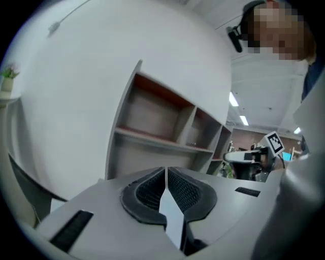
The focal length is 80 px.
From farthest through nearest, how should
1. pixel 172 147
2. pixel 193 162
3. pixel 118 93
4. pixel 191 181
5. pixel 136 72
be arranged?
pixel 193 162 → pixel 172 147 → pixel 118 93 → pixel 136 72 → pixel 191 181

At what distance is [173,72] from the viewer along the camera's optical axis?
0.428m

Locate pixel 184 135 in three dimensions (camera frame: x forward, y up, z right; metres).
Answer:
(0.382, -0.027, 0.102)

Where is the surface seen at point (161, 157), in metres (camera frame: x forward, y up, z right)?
(0.475, -0.178, -0.018)

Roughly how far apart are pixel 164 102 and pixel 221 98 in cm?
67.0

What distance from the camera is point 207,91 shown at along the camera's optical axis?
0.565 metres

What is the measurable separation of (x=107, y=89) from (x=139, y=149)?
364 millimetres

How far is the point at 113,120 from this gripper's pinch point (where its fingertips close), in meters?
0.232

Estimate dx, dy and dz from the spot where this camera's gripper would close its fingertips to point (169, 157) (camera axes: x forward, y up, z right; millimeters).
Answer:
(391, -131, 31)

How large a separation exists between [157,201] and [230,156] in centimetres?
20.9

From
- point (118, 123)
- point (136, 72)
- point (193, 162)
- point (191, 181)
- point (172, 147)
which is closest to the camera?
point (191, 181)

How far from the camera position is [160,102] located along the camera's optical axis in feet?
1.376

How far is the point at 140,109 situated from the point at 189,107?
0.260 meters

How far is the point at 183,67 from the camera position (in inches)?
17.56

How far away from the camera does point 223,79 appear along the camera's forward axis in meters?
0.649

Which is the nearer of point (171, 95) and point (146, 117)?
point (171, 95)

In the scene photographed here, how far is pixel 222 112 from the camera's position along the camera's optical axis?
0.691 meters

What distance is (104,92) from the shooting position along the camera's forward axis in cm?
30.4

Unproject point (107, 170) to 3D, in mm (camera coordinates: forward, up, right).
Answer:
(244, -161, -225)

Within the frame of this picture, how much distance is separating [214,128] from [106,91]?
2.434ft

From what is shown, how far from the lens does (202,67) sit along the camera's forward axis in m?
0.509

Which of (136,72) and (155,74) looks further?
(155,74)

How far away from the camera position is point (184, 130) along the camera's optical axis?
386mm

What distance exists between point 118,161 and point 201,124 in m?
0.632

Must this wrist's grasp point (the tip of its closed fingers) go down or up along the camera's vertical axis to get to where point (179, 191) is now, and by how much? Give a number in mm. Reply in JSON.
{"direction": "down", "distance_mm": 21}

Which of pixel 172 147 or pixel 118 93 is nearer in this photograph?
pixel 118 93

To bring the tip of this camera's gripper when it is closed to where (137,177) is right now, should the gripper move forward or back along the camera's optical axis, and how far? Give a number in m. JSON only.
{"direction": "back", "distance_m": 0.035}
